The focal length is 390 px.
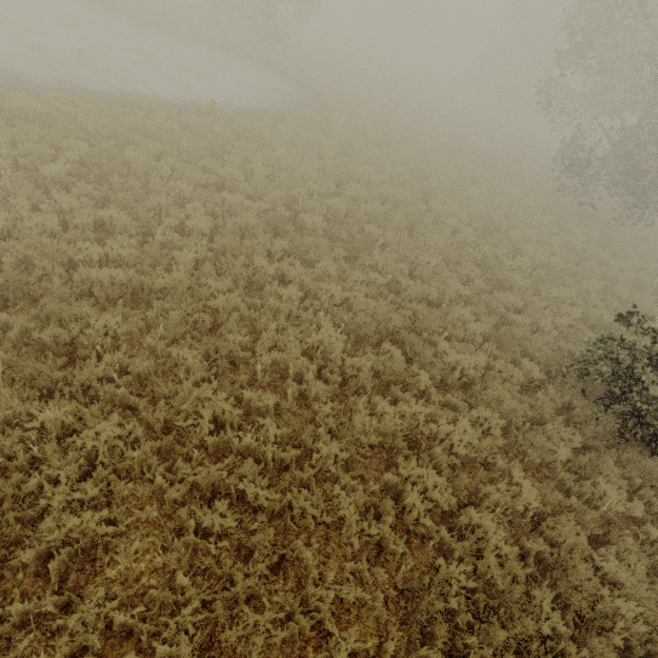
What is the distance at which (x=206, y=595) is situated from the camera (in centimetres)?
400

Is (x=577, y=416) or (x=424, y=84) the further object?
(x=424, y=84)

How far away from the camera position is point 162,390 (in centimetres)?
528

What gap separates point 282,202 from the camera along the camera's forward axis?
10442 millimetres

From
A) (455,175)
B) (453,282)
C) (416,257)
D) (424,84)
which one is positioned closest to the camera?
(453,282)

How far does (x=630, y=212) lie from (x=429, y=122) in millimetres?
13110

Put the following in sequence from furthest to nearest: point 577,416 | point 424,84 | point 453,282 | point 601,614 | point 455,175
point 424,84
point 455,175
point 453,282
point 577,416
point 601,614

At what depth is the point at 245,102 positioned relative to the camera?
18443mm

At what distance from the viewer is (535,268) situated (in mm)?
13617

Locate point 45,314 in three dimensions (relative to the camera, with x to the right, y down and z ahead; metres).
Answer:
(-4.24, -0.21, 5.80)

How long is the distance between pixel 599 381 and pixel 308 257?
678 cm

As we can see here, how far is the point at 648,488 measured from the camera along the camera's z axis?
7060mm

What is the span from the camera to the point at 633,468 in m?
7.07

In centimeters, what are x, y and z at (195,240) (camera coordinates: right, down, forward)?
(-278, -183, 810)

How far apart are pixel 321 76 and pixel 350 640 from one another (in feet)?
104

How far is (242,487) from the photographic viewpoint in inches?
179

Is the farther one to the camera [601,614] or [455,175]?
[455,175]

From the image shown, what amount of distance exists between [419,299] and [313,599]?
6.78 meters

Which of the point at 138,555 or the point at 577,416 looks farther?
the point at 577,416

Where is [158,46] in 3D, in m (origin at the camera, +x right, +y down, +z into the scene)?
(-9.21, -15.18, 21.23)

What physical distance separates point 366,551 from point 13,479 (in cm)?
390

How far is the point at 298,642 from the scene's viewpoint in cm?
381
